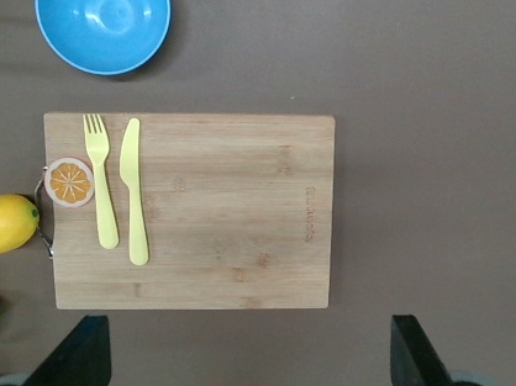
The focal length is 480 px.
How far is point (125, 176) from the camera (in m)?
0.549
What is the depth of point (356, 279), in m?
0.597
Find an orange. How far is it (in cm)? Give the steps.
Position in the image: (68, 176)
Opposite edges: (45, 182), (93, 182)
Size in pixels = 93 - 45 = 48 px
Real size ≈ 5.5 cm
Depth = focal length · real size / size in pixels = 480 · 5.5 / 48 = 55.0 cm
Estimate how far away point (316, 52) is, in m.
0.553
